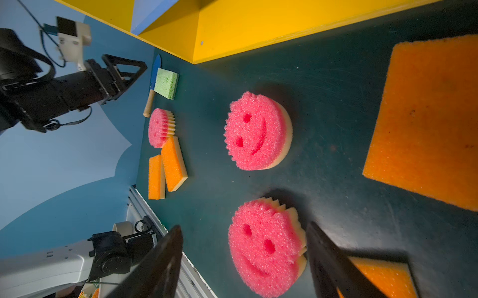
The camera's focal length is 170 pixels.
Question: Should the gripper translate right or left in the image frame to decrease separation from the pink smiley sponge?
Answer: left

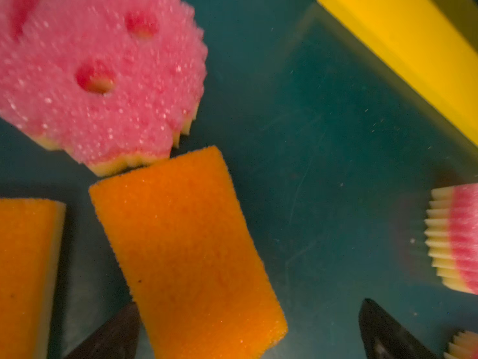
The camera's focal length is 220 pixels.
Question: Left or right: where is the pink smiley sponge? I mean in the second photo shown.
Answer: right

